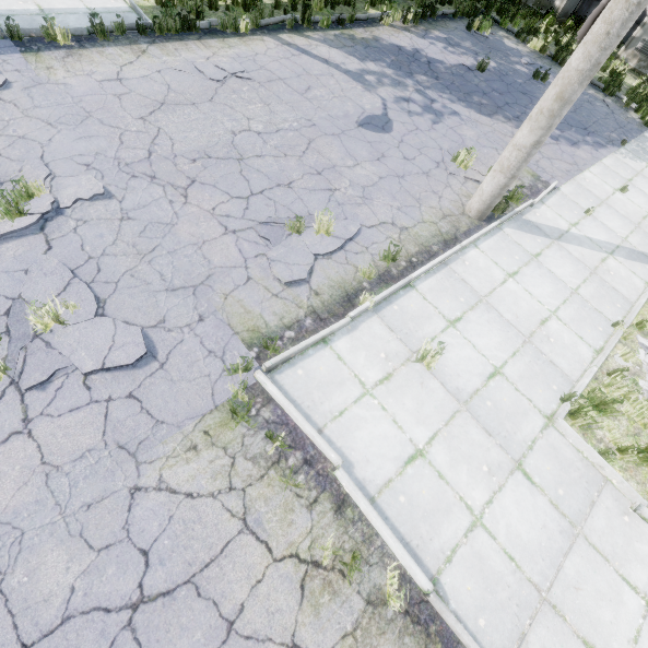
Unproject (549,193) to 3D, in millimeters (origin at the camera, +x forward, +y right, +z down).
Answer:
(8689, 5642, -3250)

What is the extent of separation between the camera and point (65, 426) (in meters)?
3.84

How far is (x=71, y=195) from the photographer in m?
5.46

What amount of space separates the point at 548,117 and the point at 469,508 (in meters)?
6.14

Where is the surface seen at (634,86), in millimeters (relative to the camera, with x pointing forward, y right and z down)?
(14265, 12794, -9758)

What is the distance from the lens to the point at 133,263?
200 inches

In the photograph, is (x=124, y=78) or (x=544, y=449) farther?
(x=124, y=78)

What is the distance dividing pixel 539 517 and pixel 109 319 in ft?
19.8

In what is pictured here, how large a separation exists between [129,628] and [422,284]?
18.7ft

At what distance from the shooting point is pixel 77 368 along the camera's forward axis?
417 centimetres

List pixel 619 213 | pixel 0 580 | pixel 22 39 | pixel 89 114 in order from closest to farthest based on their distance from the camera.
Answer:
pixel 0 580 < pixel 89 114 < pixel 22 39 < pixel 619 213

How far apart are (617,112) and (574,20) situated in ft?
36.6

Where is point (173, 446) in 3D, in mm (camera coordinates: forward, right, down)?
(3957, -1694, 1381)

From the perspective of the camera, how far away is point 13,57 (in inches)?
274

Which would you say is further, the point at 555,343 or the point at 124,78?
the point at 124,78

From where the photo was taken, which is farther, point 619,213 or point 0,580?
point 619,213

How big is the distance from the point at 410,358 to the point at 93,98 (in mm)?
7704

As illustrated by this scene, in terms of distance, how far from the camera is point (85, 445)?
3786 mm

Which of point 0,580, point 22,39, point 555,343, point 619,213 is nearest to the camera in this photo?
point 0,580

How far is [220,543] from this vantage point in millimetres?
3581

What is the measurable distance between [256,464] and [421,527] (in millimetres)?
2053

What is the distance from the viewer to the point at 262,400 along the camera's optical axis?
14.6 ft

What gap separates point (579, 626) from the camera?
152 inches
